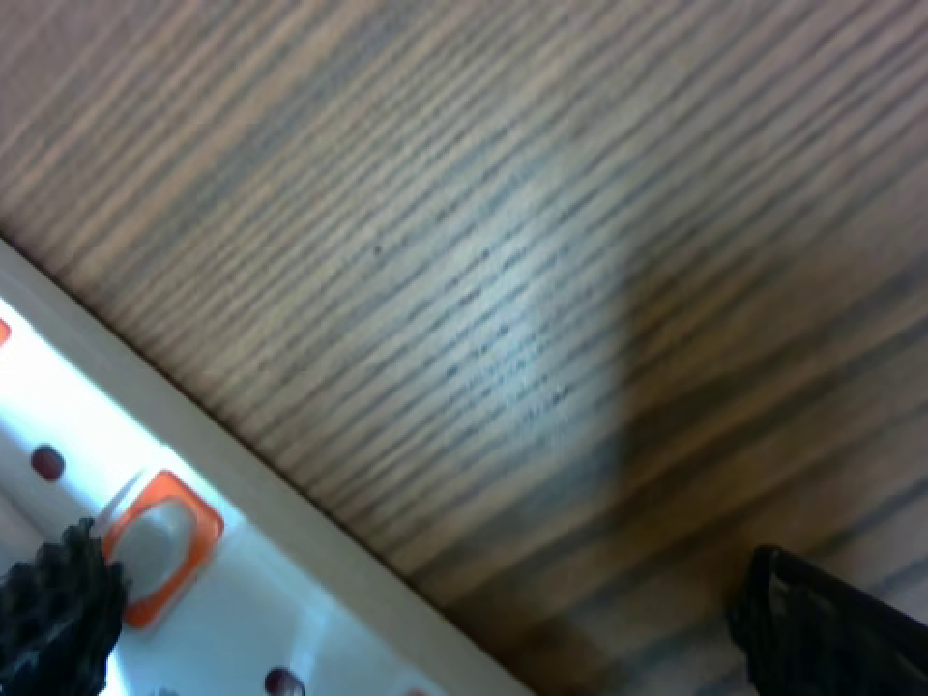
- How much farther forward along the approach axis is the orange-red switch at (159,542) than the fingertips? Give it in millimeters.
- 6 mm
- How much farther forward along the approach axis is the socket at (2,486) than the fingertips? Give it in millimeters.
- 15 mm
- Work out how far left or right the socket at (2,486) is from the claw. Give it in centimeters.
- 7.5 cm to the left
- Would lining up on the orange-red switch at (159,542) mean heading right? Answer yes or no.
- no
